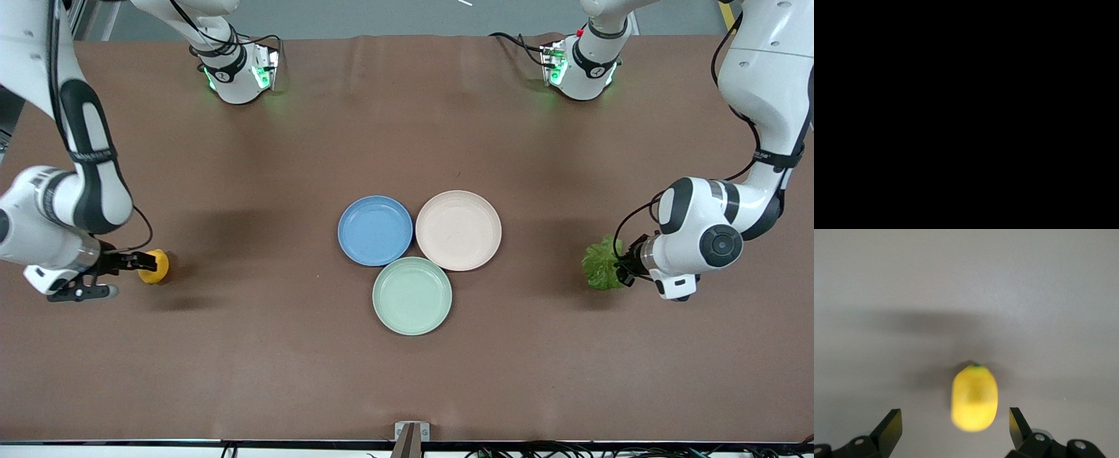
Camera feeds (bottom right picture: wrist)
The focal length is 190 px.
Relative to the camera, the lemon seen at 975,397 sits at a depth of 204 mm.
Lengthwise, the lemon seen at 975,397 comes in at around 80 mm.
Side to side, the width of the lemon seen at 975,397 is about 56 mm.
